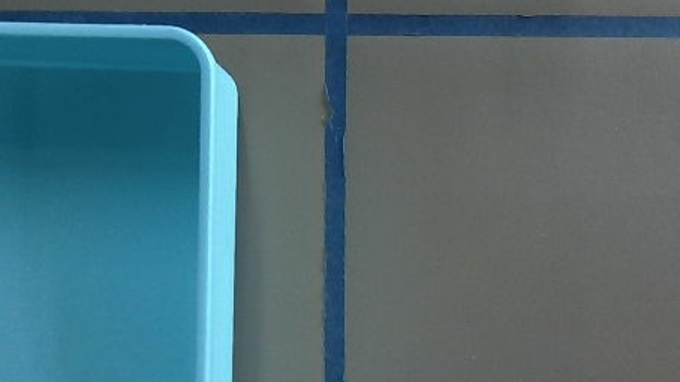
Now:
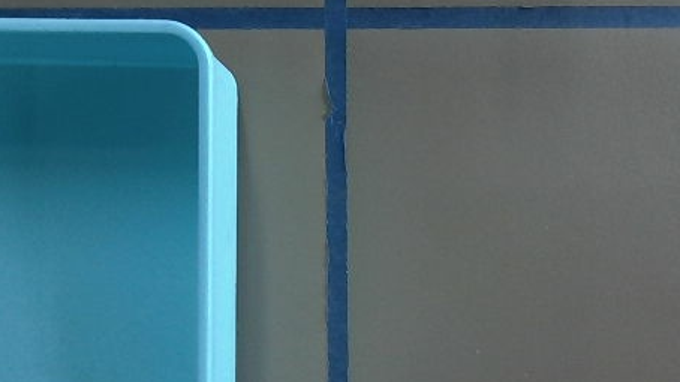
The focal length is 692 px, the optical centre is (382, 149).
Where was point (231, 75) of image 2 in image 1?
[232, 80]
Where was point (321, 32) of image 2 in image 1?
[321, 38]
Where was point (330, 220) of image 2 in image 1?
[328, 226]
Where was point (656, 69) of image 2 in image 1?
[654, 79]
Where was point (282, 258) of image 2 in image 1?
[280, 262]
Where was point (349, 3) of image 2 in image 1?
[350, 10]
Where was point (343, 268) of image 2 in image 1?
[341, 273]
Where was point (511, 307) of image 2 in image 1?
[507, 314]
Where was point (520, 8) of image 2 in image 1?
[519, 16]
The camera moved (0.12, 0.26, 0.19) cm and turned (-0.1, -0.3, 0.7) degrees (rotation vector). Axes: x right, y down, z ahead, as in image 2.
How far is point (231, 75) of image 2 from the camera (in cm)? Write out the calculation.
Match in image 1: (232, 80)
Lens distortion: small
Without the rotation = (232, 80) rotated by (0.1, 0.3, -0.7) degrees = (235, 81)
Parallax in y = 81 - 75 = 6 px, too small to triangulate
Depth by eye ≈ 31.4 cm
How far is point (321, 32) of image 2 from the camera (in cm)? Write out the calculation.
Match in image 1: (321, 38)
Lens distortion: small
Without the rotation = (321, 38) rotated by (0.1, 0.3, -0.7) degrees = (323, 38)
Parallax in y = 38 - 32 = 6 px, too small to triangulate
Depth by eye ≈ 32.6 cm
